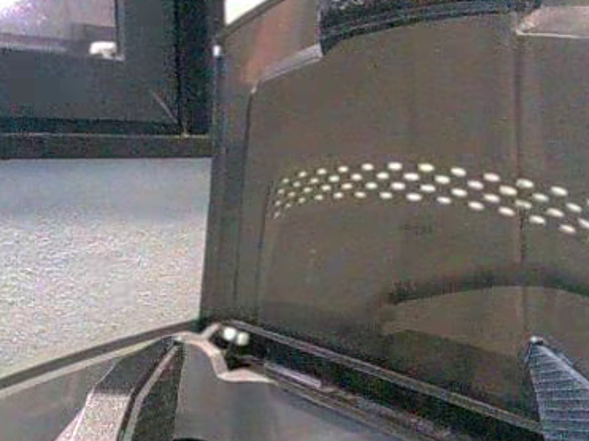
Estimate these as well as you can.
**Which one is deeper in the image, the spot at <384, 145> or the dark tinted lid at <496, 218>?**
spot at <384, 145>

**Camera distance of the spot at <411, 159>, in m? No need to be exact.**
0.40

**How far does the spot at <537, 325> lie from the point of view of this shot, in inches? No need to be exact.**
13

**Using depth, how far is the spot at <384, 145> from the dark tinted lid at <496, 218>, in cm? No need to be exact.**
9

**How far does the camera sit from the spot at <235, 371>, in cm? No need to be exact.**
49

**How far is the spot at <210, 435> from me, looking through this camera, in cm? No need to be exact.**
49

